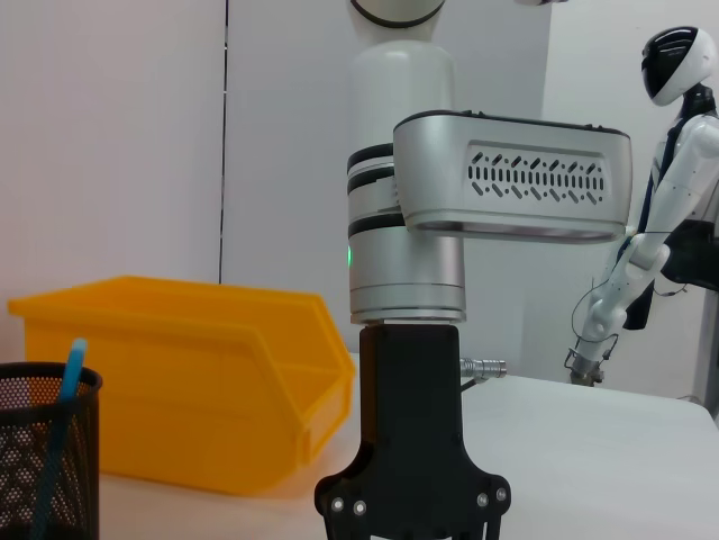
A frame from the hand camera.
In this photo, of the point at (x=712, y=156) and the pen holder seen at (x=44, y=460), the more distant one is the point at (x=712, y=156).
The distance from the camera to the point at (x=292, y=388) is 55.8 cm.
The z-distance from the camera to the point at (x=631, y=93) is 223.0 cm.
The camera is separated from the point at (x=607, y=416) by 66.6 cm.
From the lens, the point at (x=574, y=309) is about 211.8 cm away.
The camera sees the point at (x=208, y=180) at a depth of 87.6 cm.
Measured from the camera, the point at (x=192, y=370) is 44.6 cm away.
The direct distance between the point at (x=192, y=370) and the pen holder seen at (x=44, y=460) works out to 13.0 cm.
